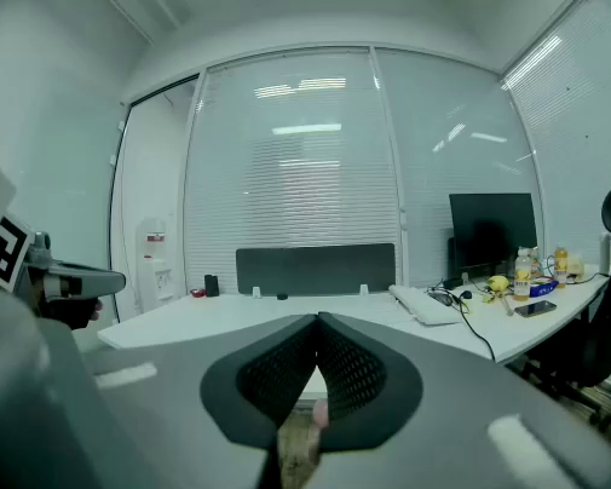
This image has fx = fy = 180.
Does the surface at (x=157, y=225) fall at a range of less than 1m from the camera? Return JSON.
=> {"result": false}
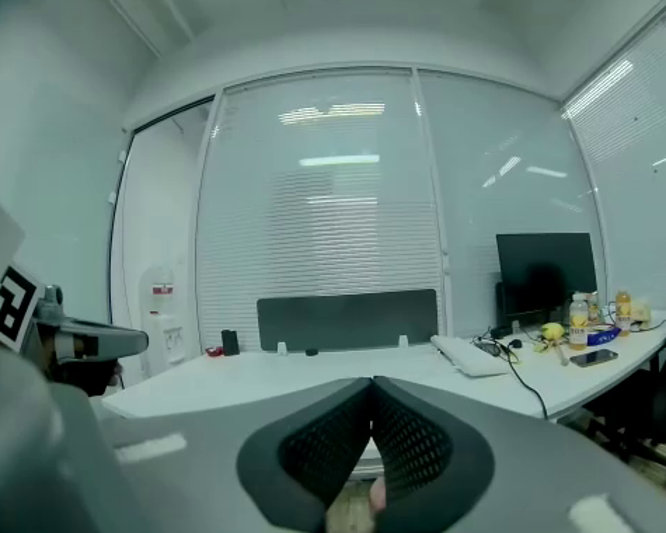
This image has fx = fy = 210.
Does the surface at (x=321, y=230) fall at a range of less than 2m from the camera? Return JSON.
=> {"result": true}
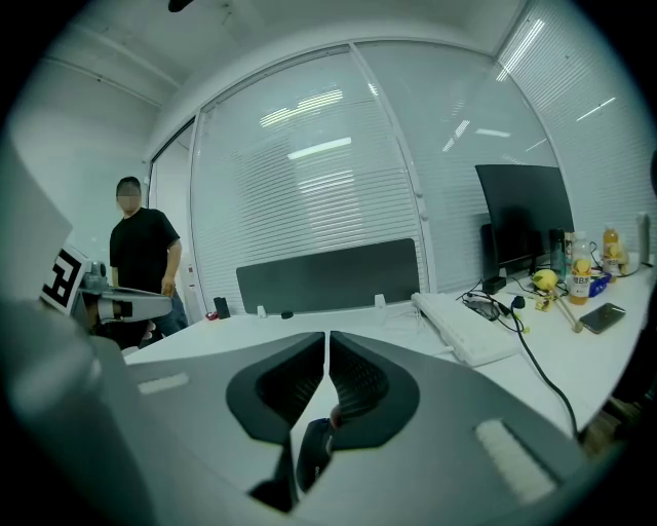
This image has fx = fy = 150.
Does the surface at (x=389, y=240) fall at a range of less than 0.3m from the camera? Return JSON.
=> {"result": false}
